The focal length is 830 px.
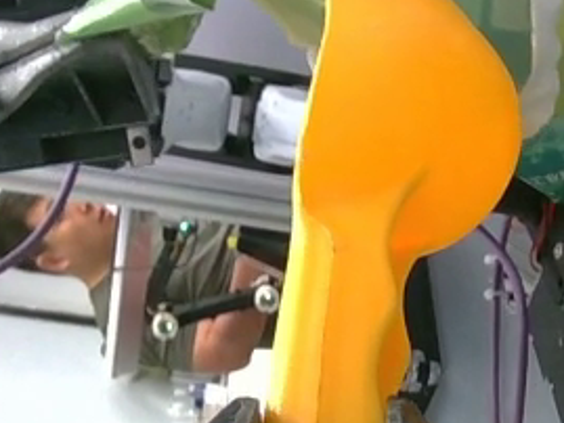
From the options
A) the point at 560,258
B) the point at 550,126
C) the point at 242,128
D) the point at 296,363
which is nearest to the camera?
the point at 296,363

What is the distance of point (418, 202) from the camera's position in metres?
0.17

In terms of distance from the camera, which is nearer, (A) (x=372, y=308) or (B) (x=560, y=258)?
(A) (x=372, y=308)

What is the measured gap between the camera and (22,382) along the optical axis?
3.12m

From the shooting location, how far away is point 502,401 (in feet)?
1.88

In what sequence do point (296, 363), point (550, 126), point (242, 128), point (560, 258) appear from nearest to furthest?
1. point (296, 363)
2. point (550, 126)
3. point (560, 258)
4. point (242, 128)

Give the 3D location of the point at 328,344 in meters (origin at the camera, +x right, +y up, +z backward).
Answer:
(0.008, -0.024, -0.144)

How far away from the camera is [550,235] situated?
0.53m

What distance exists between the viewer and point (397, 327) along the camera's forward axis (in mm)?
150

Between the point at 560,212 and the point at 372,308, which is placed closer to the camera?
the point at 372,308

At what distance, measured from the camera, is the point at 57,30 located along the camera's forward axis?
0.31 metres

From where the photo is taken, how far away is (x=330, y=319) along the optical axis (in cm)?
14.8

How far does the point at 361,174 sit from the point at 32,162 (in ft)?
0.77

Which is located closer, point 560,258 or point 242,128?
point 560,258

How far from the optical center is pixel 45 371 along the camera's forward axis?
3.17 meters

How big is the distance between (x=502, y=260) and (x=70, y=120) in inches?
14.39

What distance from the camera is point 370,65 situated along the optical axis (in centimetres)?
18.0

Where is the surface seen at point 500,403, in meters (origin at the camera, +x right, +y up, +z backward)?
(0.157, -0.138, -0.571)

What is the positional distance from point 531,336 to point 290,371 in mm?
435

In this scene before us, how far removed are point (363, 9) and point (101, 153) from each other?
216 millimetres

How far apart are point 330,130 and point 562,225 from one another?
37.9 centimetres

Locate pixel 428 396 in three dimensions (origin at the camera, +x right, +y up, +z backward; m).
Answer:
(0.136, -0.171, -0.740)

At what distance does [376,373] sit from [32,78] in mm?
229
